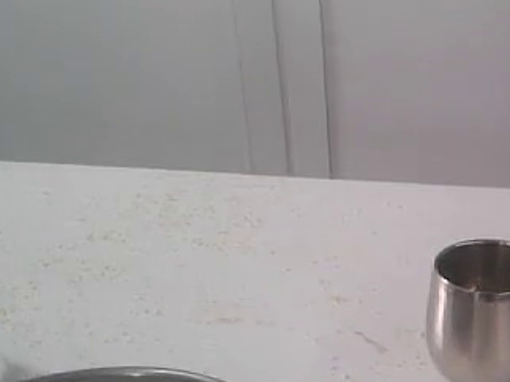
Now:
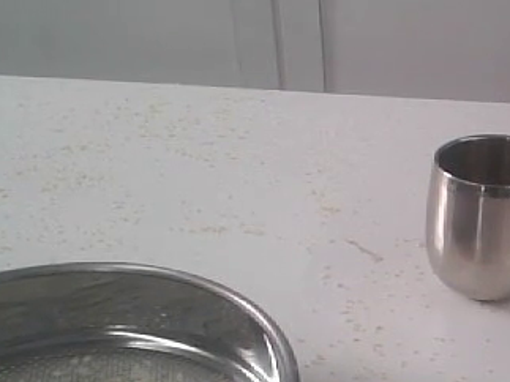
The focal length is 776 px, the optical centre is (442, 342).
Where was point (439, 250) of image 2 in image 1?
[438, 346]
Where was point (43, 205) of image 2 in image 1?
[69, 298]
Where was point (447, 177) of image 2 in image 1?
[445, 283]
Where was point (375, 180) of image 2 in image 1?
[378, 269]
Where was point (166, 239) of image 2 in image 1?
[185, 331]
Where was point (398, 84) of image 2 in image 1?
[400, 157]
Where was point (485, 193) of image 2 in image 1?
[479, 298]
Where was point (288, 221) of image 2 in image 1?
[298, 312]
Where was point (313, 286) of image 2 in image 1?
[322, 378]
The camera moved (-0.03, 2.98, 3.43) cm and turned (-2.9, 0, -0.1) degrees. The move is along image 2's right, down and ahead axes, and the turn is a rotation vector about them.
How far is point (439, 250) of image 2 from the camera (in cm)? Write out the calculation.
Match in image 1: (438, 346)
Lens distortion: small
Corrected for the turn = (438, 346) rotated by (2.9, 0, 0.1) degrees = (438, 307)
Shift in y = 307 - 250 = 57 px
Pixels from centre = 307 - 342 = -35 px
Depth = (focal length * move down - pixels from centre * move ahead) / shift = (776 * 2.98 - (-35) * 3.43) / 57 = (2312.48 - (-120.05)) / 57 = 2432.53 / 57 = 42.7 cm
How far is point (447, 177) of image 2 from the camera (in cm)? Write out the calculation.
Match in image 1: (445, 283)
Lens distortion: small
Corrected for the turn = (445, 283) rotated by (2.9, 0, 0.1) degrees = (445, 243)
Shift in y = 243 - 177 = 66 px
Pixels from centre = 243 - 342 = -99 px
Depth = (focal length * move down - pixels from centre * move ahead) / shift = (776 * 2.98 - (-99) * 3.43) / 66 = (2312.48 - (-339.57)) / 66 = 2652.05 / 66 = 40.2 cm
